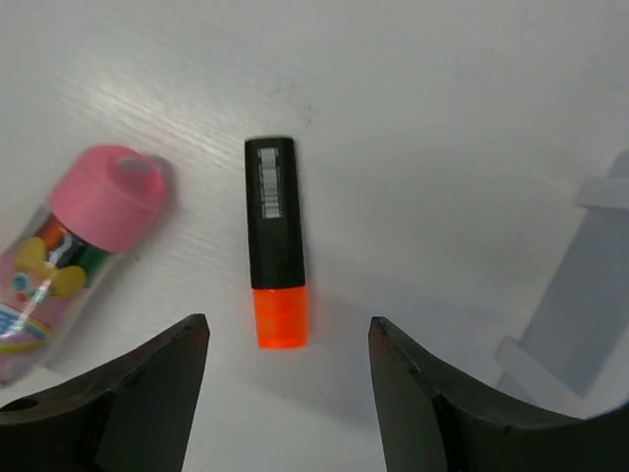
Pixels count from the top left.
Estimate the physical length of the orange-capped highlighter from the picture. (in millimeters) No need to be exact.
106
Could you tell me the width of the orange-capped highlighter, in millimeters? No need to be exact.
26
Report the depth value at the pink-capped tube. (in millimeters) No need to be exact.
198
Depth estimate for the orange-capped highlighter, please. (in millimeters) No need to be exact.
219
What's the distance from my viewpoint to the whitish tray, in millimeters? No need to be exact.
181
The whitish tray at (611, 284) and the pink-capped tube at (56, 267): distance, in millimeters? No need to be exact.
238
